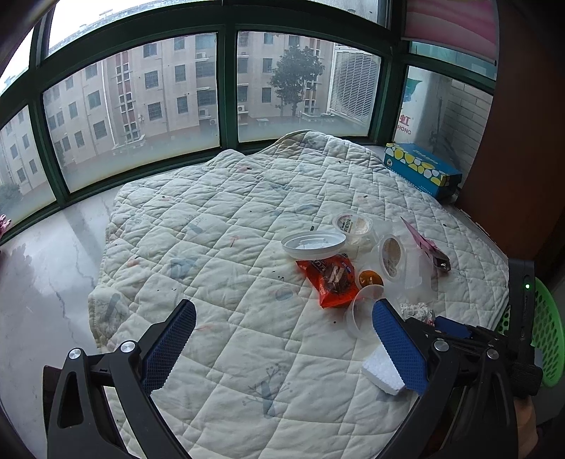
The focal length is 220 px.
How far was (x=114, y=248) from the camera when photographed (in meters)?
0.32

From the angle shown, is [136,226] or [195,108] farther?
[195,108]

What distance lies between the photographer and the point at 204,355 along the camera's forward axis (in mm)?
214

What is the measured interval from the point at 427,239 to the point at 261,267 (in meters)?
0.33

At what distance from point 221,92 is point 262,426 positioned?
0.70 metres

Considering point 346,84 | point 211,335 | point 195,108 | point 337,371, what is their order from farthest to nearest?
point 346,84
point 195,108
point 211,335
point 337,371

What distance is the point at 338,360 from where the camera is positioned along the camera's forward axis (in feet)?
0.71

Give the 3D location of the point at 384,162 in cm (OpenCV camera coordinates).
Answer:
(33.3, -25.4, 61.9)

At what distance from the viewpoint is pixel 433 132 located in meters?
0.84

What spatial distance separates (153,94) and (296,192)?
1.616ft

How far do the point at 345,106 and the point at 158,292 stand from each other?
2.713 ft

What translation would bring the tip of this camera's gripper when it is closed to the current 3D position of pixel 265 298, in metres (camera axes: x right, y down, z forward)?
(-0.022, 0.041, 0.145)

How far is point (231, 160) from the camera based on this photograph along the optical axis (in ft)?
1.75

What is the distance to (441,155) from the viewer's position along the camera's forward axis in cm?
93.7

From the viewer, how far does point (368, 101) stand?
27.32 inches

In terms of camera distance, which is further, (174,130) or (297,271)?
(174,130)

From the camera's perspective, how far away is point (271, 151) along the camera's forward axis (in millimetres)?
611

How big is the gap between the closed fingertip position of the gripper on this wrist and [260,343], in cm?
13.3

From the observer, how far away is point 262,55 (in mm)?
460

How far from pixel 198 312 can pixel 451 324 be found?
0.33 meters

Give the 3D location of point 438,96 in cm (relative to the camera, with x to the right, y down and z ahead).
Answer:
(77.9, -71.6, 69.0)

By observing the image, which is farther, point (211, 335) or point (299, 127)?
point (299, 127)

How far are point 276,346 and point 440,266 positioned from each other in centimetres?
29.5

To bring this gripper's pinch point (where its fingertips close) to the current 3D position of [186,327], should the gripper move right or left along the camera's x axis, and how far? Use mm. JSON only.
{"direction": "left", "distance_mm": 48}

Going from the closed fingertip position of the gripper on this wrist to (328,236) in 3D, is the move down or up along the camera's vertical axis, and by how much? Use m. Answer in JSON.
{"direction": "up", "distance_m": 0.042}

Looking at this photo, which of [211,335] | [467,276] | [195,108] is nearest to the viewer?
[211,335]

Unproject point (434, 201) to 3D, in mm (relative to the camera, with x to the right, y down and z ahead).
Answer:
(404, -105, 470)
